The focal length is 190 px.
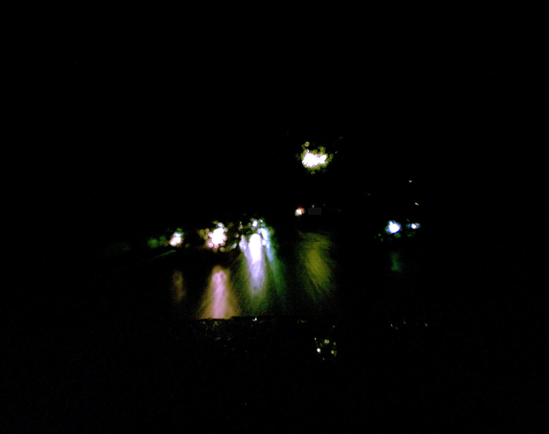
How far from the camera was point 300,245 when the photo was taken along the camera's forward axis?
1026cm

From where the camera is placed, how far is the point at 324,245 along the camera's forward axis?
9973mm

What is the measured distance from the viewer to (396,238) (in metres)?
8.75

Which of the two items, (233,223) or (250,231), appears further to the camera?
(250,231)

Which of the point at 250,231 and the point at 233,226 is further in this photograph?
the point at 250,231

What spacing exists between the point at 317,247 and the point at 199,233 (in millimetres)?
5334

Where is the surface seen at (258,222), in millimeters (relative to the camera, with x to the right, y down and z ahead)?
(-1558, 272, 17422)

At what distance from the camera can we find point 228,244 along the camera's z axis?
8.04 m

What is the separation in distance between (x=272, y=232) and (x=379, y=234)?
10.2m

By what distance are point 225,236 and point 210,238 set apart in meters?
0.85

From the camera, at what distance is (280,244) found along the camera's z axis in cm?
1055

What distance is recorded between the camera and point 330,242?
12136 millimetres

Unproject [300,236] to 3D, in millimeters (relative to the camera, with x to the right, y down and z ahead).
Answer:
(1847, 1256, 14224)

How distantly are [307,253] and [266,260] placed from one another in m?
1.87

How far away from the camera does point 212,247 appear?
679 centimetres

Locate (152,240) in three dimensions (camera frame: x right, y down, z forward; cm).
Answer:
(-572, 100, 898)

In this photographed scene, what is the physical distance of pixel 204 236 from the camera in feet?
22.6

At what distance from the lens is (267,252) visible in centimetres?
862

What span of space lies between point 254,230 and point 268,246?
764 cm

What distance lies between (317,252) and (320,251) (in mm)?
166
